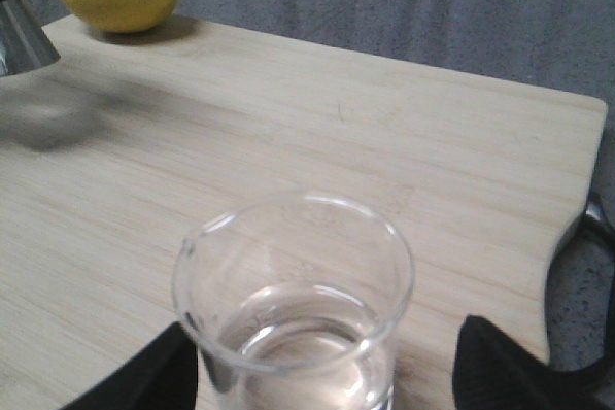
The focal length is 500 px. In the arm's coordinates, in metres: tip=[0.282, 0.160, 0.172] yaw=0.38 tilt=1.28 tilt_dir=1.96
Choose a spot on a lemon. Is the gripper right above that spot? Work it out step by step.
Lemon: pixel (110, 5)
Going straight down, the gripper lands at: (338, 378)
Error right in the image ≈ -0.134 m
Error up in the image ≈ 0.263 m
Image right, in the arm's axes = (cos(yaw), sin(yaw)) = (cos(0.38), sin(0.38)) = (0.929, 0.371)
Image up, in the arm's axes = (-sin(yaw), cos(yaw)) = (-0.371, 0.929)
Move = error right · image right + error up · image up = -0.134 · (0.929, 0.371) + 0.263 · (-0.371, 0.929) = (-0.222, 0.195) m
Target = tip + move = (0.282, 0.160) + (-0.222, 0.195) = (0.060, 0.355) m
Distance to move = √((-0.222)² + 0.195²) = 0.295 m
Lined up (within 0.02 m)? 0.295 ≥ 0.02, so no
